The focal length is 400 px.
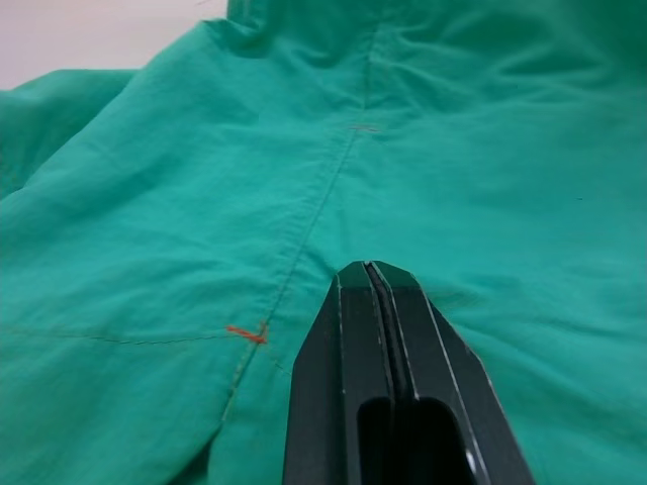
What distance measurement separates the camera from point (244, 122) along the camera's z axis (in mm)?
144

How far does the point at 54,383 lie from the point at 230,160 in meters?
0.08

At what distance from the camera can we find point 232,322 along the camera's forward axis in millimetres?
90

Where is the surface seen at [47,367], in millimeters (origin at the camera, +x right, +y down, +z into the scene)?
(-57, 26, 81)

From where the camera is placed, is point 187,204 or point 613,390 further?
point 187,204

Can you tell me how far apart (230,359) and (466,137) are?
0.10 metres

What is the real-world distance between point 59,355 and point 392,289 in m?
0.07

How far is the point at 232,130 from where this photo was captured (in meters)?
0.14

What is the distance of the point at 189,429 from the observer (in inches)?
3.03

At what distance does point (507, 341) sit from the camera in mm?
88

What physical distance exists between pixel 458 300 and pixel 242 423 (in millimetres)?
56

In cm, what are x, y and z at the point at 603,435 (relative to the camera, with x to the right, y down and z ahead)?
(5.1, 3.6, 7.2)

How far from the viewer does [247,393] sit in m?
0.08

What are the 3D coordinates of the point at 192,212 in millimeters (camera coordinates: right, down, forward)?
(-39, -9, 117)

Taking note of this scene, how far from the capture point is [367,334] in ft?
0.21

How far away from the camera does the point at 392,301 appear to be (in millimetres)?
71

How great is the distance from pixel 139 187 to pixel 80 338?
5.4cm

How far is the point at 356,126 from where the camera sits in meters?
0.14

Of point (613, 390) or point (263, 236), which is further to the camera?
point (263, 236)

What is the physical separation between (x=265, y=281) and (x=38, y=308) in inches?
2.08
